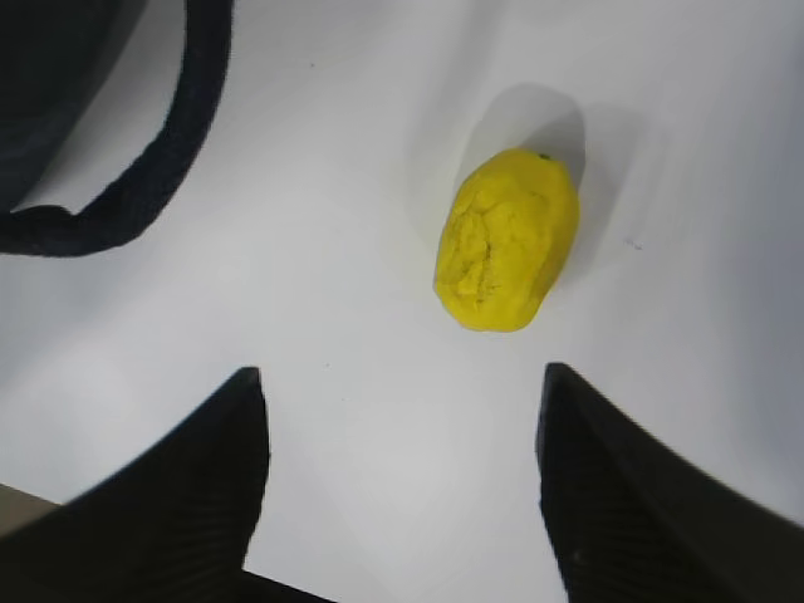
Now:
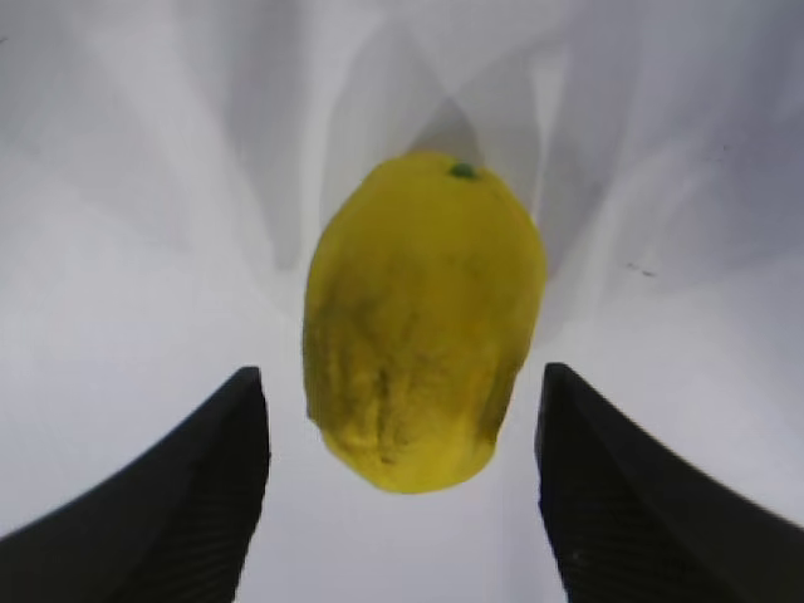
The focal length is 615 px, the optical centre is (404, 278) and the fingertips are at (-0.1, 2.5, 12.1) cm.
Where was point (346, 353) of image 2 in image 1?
[471, 235]
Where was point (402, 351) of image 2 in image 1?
[504, 233]
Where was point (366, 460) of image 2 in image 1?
[466, 302]
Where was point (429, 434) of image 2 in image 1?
[507, 283]
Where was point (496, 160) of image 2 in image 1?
[562, 158]
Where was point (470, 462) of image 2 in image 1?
[525, 308]
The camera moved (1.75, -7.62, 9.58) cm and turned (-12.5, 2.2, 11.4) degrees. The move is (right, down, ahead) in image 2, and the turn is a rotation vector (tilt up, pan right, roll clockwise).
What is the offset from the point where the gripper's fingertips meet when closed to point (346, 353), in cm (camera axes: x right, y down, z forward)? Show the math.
Same point in image 1: (471, 235)
Lens distortion: small
Corrected for the turn = (471, 235) rotated by (12.5, -2.2, -11.4) degrees = (426, 86)
Disparity in y = 86 - 353 = -267 px
Pixels from centre = 86 - 278 = -192 px
Depth = (focal length * move down - pixels from centre * move ahead) / disparity = (615 * (-7.62) - (-192) * 9.58) / (-267) = (-4686.3 - (-1839.36)) / (-267) = -2846.94 / (-267) = 10.7 cm
Right of the camera = (x - centre x) * depth / focal length = (346 - 404) * 10.7 / 615 = -1.0 cm
Down from the camera = (y - centre y) * depth / focal length = (353 - 278) * 10.7 / 615 = 1.3 cm
From the fingertips = (right, down, depth) - fingertips = (-1.0, 1.3, 10.7) - (-0.1, 2.5, 12.1) = (-0.9, -1.2, -1.4) cm
Between the fingers? maybe
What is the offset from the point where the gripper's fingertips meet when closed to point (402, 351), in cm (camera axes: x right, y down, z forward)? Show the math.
Same point in image 1: (504, 233)
Lens distortion: small
Corrected for the turn = (504, 233) rotated by (12.5, -2.2, -11.4) degrees = (459, 77)
Disparity in y = 77 - 351 = -274 px
Pixels from centre = 77 - 278 = -201 px
Depth = (focal length * move down - pixels from centre * move ahead) / disparity = (615 * (-7.62) - (-201) * 9.58) / (-274) = (-4686.3 - (-1925.58)) / (-274) = -2760.72 / (-274) = 10.1 cm
Right of the camera = (x - centre x) * depth / focal length = (402 - 404) * 10.1 / 615 = 0.0 cm
Down from the camera = (y - centre y) * depth / focal length = (351 - 278) * 10.1 / 615 = 1.2 cm
From the fingertips = (right, down, depth) - fingertips = (0.0, 1.2, 10.1) - (-0.1, 2.5, 12.1) = (0.1, -1.3, -2.0) cm
Between the fingers? no
